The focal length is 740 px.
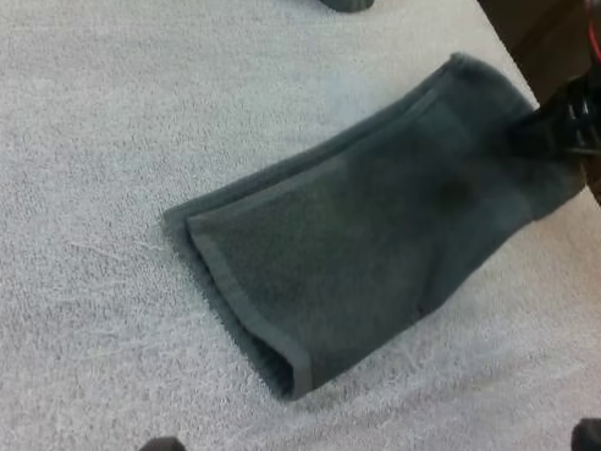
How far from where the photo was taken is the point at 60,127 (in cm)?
40.5

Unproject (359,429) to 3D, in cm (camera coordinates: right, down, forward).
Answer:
(3.3, 11.2, 40.8)

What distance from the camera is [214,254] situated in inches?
15.52

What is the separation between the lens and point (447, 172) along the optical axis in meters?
0.515

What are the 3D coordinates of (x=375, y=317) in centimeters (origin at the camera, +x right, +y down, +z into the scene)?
(4.4, 5.4, 43.6)

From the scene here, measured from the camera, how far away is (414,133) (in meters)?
0.517

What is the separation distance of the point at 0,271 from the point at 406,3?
39.6cm

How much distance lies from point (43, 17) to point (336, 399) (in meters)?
0.270

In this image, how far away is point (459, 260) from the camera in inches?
19.43

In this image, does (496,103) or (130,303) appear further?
(496,103)

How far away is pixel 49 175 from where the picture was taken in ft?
1.275

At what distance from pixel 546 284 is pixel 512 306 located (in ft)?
0.147

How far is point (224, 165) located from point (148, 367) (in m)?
0.135

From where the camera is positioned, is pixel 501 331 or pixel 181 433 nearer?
pixel 181 433

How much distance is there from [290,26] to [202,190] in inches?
6.46

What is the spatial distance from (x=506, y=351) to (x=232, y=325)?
20.0cm

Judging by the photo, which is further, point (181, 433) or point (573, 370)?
point (573, 370)

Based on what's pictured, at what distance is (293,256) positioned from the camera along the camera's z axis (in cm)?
42.1

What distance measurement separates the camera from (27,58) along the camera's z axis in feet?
1.361

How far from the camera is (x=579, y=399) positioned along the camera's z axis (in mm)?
497

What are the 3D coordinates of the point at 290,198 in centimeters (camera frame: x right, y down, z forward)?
(-0.6, -1.6, 43.9)
